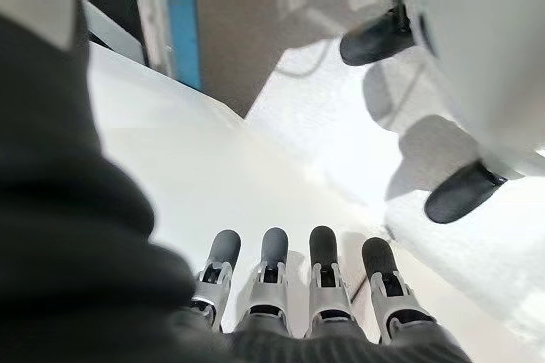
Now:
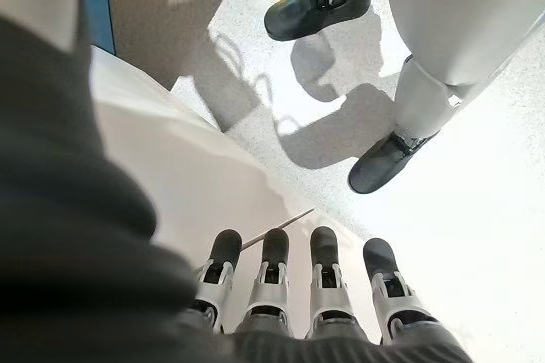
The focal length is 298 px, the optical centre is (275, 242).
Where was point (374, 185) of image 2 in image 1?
[454, 215]
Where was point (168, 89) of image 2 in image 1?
[243, 117]
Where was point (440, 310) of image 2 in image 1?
[529, 361]
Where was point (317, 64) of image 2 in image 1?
[394, 87]
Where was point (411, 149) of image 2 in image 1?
[502, 179]
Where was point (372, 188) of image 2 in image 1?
[452, 218]
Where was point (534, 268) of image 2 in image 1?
out of view
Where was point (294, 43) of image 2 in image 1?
[370, 67]
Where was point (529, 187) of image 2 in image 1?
out of view
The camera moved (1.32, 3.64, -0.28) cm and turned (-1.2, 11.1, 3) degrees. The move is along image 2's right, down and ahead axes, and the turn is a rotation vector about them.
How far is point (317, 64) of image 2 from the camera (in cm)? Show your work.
Match in image 1: (394, 87)
Lens distortion: small
Without the rotation = (394, 87) rotated by (1.2, -11.1, -3) degrees = (324, 83)
Shift in y = 83 - 64 = 19 px
Pixels from centre = 83 - 242 = -159 px
Depth = (focal length * move down - pixels from centre * move ahead) / shift = (298 * 3.64 - (-159) * (-0.28)) / 19 = (1084.72 - 44.52) / 19 = 1040.2 / 19 = 54.7 cm
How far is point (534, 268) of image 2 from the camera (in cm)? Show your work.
Match in image 1: out of view, so can't triangulate
Depth by eye: about 50.8 cm
